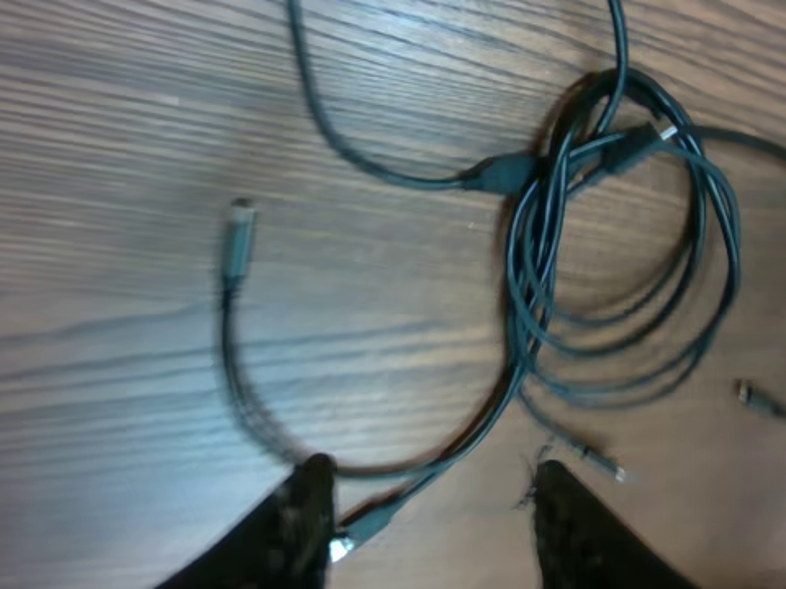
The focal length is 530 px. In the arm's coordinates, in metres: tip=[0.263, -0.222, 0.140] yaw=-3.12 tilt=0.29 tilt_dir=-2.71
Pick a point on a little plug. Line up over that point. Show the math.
Little plug: pixel (241, 213)
Where the gripper would land: (347, 260)
Gap right in the image ≈ -0.042 m
Gap up in the image ≈ 0.023 m
Image right, in the arm's axes = (cos(yaw), sin(yaw)) = (cos(-3.12), sin(-3.12)) = (-1.000, -0.022)
Image up, in the arm's axes = (-sin(yaw), cos(yaw)) = (0.022, -1.000)
Move = gap right * image right + gap up * image up = -0.042 * (-1.000, -0.022) + 0.023 * (0.022, -1.000) = (0.043, -0.022) m
Goal = tip + move = (0.263, -0.222) + (0.043, -0.022) = (0.306, -0.244) m
Distance to move = sqrt(0.043^2 + (-0.022)^2) = 0.048 m
Lined up to begin with (within 0.02 m)? 0.048 >= 0.02, so no
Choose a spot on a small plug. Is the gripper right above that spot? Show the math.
Small plug: pixel (354, 537)
Where the gripper would land: (347, 260)
Gap right in the image ≈ -0.004 m
Gap up in the image ≈ -0.154 m
Image right, in the arm's axes = (cos(yaw), sin(yaw)) = (cos(-3.12), sin(-3.12)) = (-1.000, -0.022)
Image up, in the arm's axes = (-sin(yaw), cos(yaw)) = (0.022, -1.000)
Move = gap right * image right + gap up * image up = -0.004 * (-1.000, -0.022) + (-0.154) * (0.022, -1.000) = (0.001, 0.154) m
Goal = tip + move = (0.263, -0.222) + (0.001, 0.154) = (0.264, -0.068) m
Distance to move = sqrt(0.001^2 + 0.154^2) = 0.154 m
Lined up (within 0.02 m)? 0.154 >= 0.02, so no
